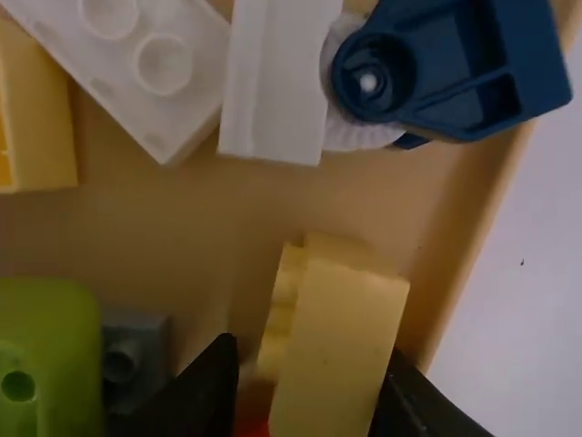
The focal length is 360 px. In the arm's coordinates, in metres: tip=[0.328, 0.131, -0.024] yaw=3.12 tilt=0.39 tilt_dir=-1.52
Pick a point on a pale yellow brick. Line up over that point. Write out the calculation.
Pale yellow brick: pixel (336, 346)
Going straight down, the gripper lands at: (300, 350)
Error right in the picture ≈ 0.007 m
Error up in the picture ≈ 0.013 m
Picture right, in the arm's axes = (cos(yaw), sin(yaw)) = (cos(3.12), sin(3.12)) = (-1.000, 0.022)
Picture up, in the arm's axes = (-sin(yaw), cos(yaw)) = (-0.022, -1.000)
Move = error right × picture right + error up × picture up = 0.007 × (-1.000, 0.022) + 0.013 × (-0.022, -1.000) = (-0.007, -0.013) m
Target = tip + move = (0.328, 0.131) + (-0.007, -0.013) = (0.321, 0.118) m
Distance to move = √((-0.007)² + (-0.013)²) = 0.015 m
Lined up to begin with (within 0.02 m)? 0.015 < 0.02, so yes
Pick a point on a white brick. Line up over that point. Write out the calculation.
White brick: pixel (165, 64)
Going straight down, the gripper lands at: (300, 350)
Error right in the picture ≈ -0.030 m
Error up in the picture ≈ 0.069 m
Picture right, in the arm's axes = (cos(yaw), sin(yaw)) = (cos(3.12), sin(3.12)) = (-1.000, 0.022)
Picture up, in the arm's axes = (-sin(yaw), cos(yaw)) = (-0.022, -1.000)
Move = error right × picture right + error up × picture up = -0.030 × (-1.000, 0.022) + 0.069 × (-0.022, -1.000) = (0.028, -0.070) m
Target = tip + move = (0.328, 0.131) + (0.028, -0.070) = (0.356, 0.061) m
Distance to move = √(0.028² + (-0.070)²) = 0.075 m
Lined up to begin with (within 0.02 m)? 0.075 ≥ 0.02, so no
